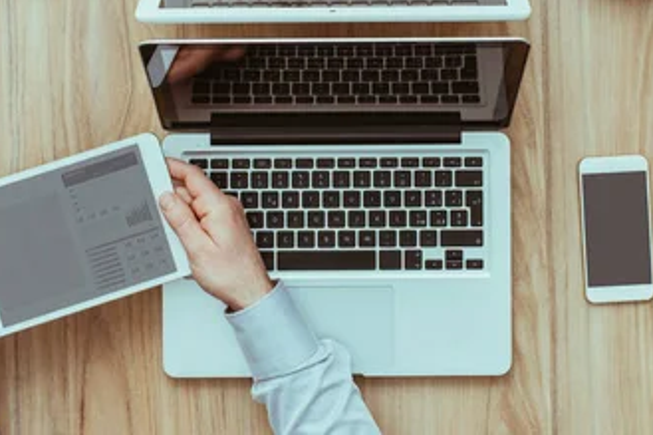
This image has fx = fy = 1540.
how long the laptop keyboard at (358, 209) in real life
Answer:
approximately 28cm
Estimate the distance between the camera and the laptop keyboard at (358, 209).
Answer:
approximately 144cm
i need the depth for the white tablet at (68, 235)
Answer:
approximately 140cm
